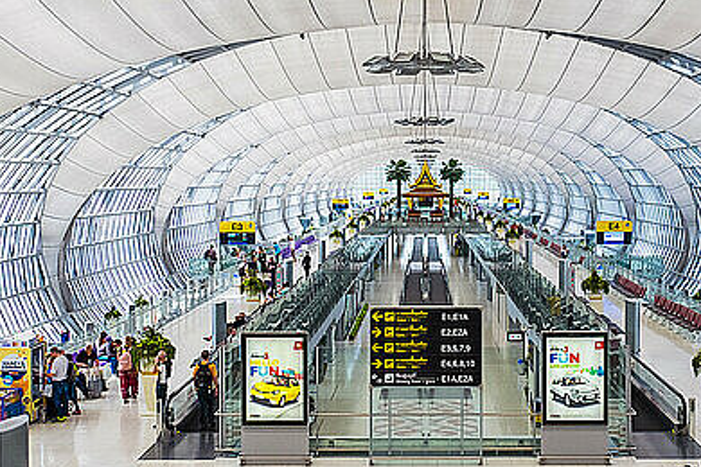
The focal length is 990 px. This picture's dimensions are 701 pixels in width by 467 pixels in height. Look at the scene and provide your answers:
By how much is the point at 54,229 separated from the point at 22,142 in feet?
30.8

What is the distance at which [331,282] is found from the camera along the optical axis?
30094 millimetres

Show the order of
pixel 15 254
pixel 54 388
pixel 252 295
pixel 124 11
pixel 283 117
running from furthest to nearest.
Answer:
pixel 283 117, pixel 15 254, pixel 252 295, pixel 124 11, pixel 54 388

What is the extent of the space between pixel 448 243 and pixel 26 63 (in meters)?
51.3

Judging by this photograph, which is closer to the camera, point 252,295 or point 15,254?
point 252,295

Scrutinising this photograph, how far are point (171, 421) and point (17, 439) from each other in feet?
17.5

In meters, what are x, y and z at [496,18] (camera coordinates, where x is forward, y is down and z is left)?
(32.42, -7.10, -4.83)

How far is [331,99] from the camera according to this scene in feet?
214

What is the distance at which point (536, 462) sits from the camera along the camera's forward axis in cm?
1603

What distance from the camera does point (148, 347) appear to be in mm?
20052

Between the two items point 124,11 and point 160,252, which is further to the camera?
point 160,252

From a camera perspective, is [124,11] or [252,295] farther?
[252,295]

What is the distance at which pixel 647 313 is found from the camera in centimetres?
3766

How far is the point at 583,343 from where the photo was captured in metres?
16.5

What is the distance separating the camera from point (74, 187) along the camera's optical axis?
52.5 metres

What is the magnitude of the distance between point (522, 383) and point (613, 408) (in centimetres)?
232

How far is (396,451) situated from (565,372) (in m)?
3.09

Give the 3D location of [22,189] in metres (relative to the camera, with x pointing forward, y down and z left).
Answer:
(49.76, -2.16, 15.96)

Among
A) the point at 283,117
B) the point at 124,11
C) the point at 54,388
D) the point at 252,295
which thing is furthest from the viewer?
the point at 283,117

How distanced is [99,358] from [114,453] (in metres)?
8.50

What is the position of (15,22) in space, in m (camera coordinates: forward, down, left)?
(28.07, -5.84, 9.22)

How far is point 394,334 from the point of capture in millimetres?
17009

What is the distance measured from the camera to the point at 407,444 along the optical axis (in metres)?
16.5
